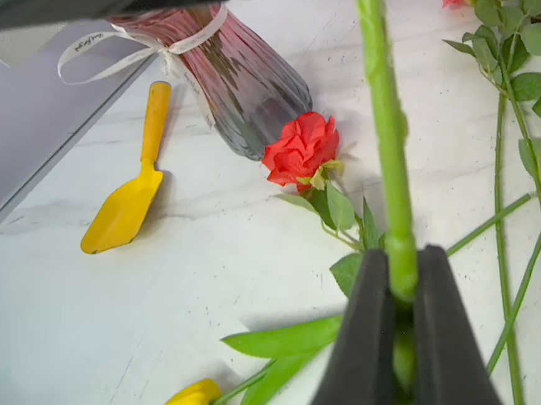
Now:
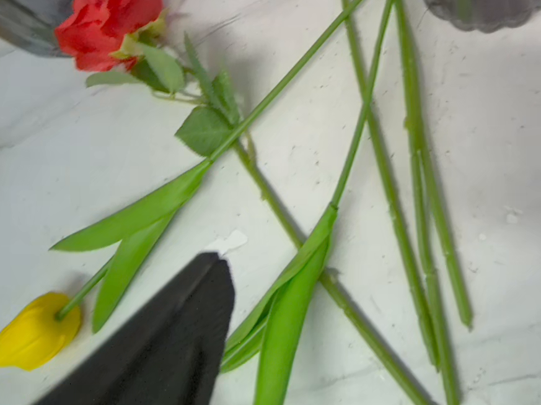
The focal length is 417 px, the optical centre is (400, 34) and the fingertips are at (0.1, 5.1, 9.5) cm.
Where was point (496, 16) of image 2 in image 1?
out of view
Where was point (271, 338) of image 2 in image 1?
out of view
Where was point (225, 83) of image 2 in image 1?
[388, 245]
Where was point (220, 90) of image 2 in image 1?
[382, 249]
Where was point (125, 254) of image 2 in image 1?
[273, 373]
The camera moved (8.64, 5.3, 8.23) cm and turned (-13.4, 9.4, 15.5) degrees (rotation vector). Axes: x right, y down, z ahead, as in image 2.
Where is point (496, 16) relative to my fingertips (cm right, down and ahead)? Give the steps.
In image 1: out of view, so can't triangulate
Estimated depth ≈ 24.6 cm
Right of the camera = (x - centre x) × depth / focal length = (496 - 400) × 24.6 / 417 = 5.7 cm
Down from the camera = (y - centre y) × depth / focal length = (16 - 34) × 24.6 / 417 = -1.1 cm
Offset = (right, down, depth) - fingertips = (5.7, -1.1, 24.6) - (0.1, 5.1, 9.5) = (5.6, -6.2, 15.1) cm
Would closing now pinch that exact spot? no
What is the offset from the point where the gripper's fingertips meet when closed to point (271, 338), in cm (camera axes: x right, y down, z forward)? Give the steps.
In image 1: out of view, so can't triangulate
Estimated depth ≈ 21.7 cm
Right of the camera ≈ -6.7 cm
Down from the camera ≈ 14.8 cm
Offset = (right, down, depth) - fingertips = (-6.7, 14.8, 21.7) - (0.1, 5.1, 9.5) = (-6.8, 9.7, 12.2) cm
Would closing now pinch that exact spot? no
